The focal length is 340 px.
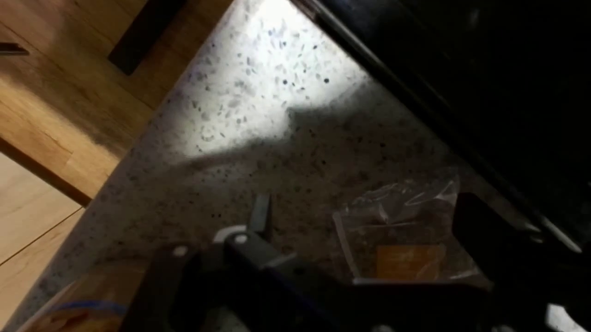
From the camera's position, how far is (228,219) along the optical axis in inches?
7.85

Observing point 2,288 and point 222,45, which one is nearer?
point 222,45

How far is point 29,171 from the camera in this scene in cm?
101.2

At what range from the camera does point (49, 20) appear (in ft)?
3.109

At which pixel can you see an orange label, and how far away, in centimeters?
[408, 262], 20.3 centimeters

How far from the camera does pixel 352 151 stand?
18.6cm

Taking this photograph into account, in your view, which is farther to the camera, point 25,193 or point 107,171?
point 107,171

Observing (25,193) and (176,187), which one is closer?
(176,187)

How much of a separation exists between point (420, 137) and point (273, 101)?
0.266ft

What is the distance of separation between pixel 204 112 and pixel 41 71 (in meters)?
1.115

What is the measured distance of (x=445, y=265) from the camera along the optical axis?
0.207m

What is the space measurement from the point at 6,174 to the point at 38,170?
114 mm

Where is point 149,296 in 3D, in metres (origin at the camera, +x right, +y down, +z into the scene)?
(-0.038, 0.034, 0.088)

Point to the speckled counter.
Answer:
(258, 101)

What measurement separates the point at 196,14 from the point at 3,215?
731mm

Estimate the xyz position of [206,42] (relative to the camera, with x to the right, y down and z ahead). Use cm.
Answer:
(-4.7, -6.3, 17.2)

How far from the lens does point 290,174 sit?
0.624 ft

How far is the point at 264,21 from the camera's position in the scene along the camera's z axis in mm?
163

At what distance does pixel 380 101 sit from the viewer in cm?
17.7
